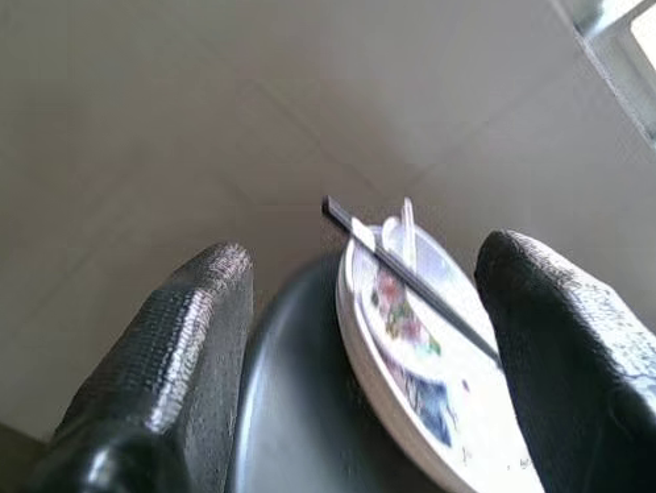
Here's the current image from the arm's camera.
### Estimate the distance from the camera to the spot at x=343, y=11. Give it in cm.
Looks like 44.8 cm.

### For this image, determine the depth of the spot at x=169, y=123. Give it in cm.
That's 51.2 cm.

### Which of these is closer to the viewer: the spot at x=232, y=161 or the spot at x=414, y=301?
The spot at x=414, y=301 is in front.

